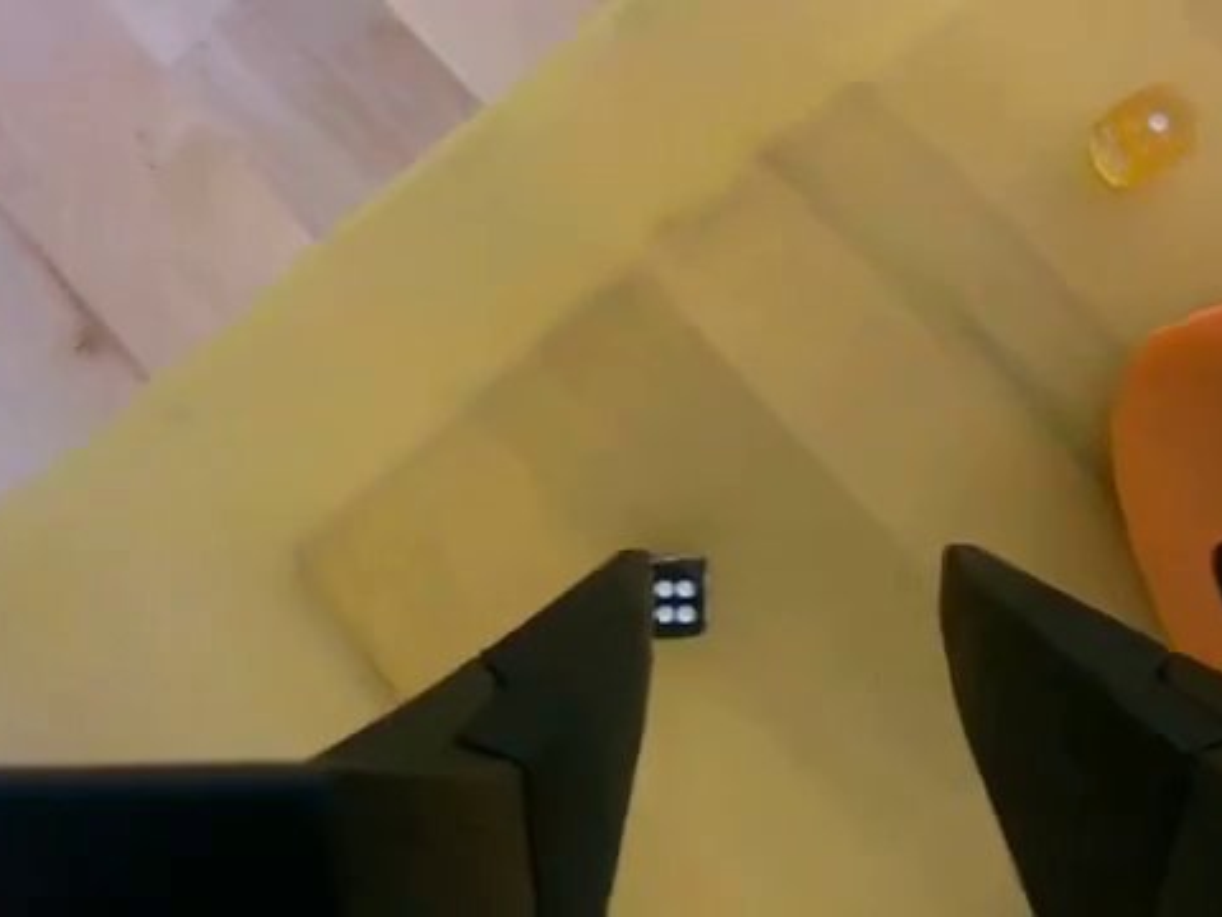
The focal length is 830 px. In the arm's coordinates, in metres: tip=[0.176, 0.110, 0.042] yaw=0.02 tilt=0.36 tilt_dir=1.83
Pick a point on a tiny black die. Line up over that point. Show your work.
Tiny black die: pixel (678, 604)
Spot straight below the gripper: (816, 544)
Gap right in the picture: about -0.025 m
Gap up in the picture: about -0.010 m
Picture right, in the arm's axes = (cos(yaw), sin(yaw)) = (cos(0.02), sin(0.02)) = (1.000, 0.020)
Picture up, in the arm's axes = (-sin(yaw), cos(yaw)) = (-0.020, 1.000)
Move = gap right * picture right + gap up * picture up = -0.025 * (1.000, 0.020) + (-0.010) * (-0.020, 1.000) = (-0.025, -0.011) m
New position = tip + move = (0.176, 0.110) + (-0.025, -0.011) = (0.151, 0.099) m
Distance to move = sqrt((-0.025)^2 + (-0.011)^2) = 0.027 m
Lined up before moving (within 0.02 m)? 0.027 >= 0.02, so no
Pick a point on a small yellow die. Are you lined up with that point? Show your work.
Small yellow die: pixel (1139, 136)
Spot straight below the gripper: (816, 544)
Gap right in the picture: about 0.061 m
Gap up in the picture: about 0.079 m
Picture right, in the arm's axes = (cos(yaw), sin(yaw)) = (cos(0.02), sin(0.02)) = (1.000, 0.020)
Picture up, in the arm's axes = (-sin(yaw), cos(yaw)) = (-0.020, 1.000)
Move = gap right * picture right + gap up * picture up = 0.061 * (1.000, 0.020) + 0.079 * (-0.020, 1.000) = (0.059, 0.080) m
New position = tip + move = (0.176, 0.110) + (0.059, 0.080) = (0.235, 0.190) m
Distance to move = sqrt(0.059^2 + 0.080^2) = 0.099 m
Lined up (within 0.02 m)? 0.099 >= 0.02, so no
